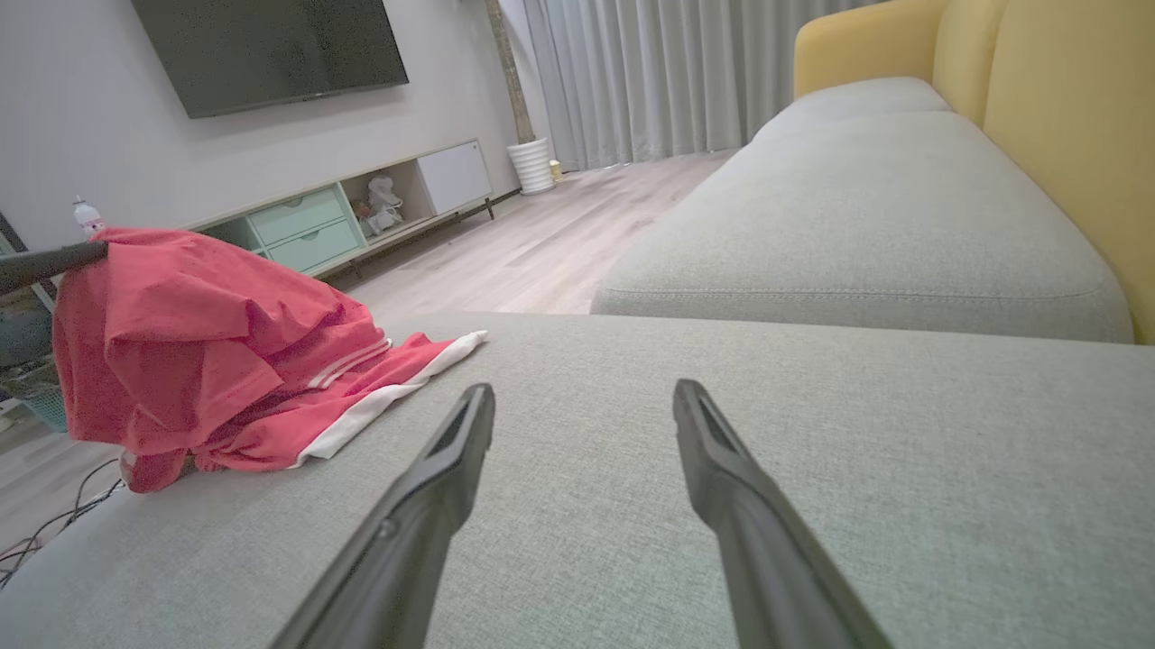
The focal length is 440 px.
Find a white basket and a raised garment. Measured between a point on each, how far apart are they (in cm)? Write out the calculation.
White basket: at (532, 166), depth ≈ 338.8 cm
Raised garment: at (198, 342), depth ≈ 30.6 cm
Offset in the image plane ≈ 147.5 cm
Depth offset = 338.8 − 30.6 = 308.2 cm
Total distance = √(offset in the image plane² + depth offset²) = √(147.5² + 308.2²) = 341.7 cm
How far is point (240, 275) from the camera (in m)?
0.347
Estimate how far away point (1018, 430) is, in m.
0.202
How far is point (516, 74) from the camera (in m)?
3.212
